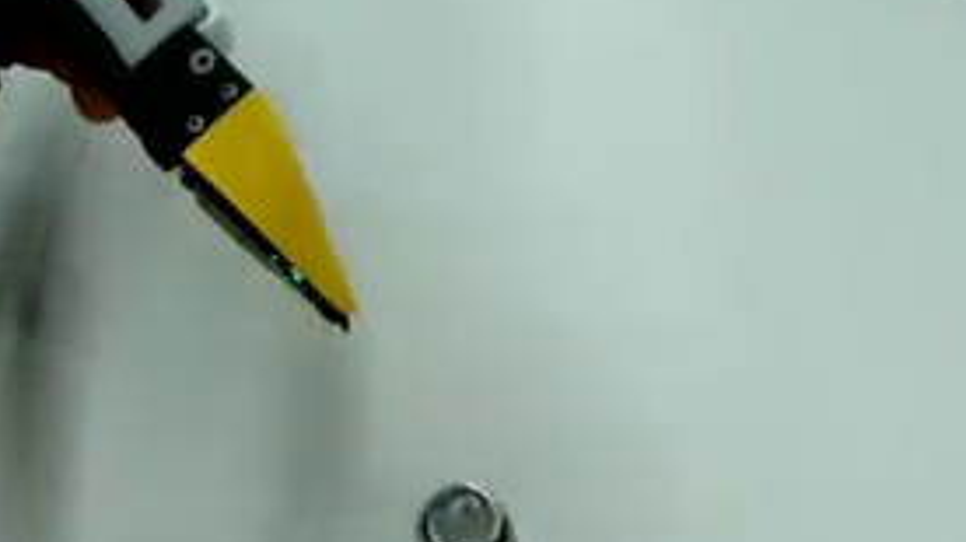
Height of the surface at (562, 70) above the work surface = 0 mm
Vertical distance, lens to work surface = 170 mm
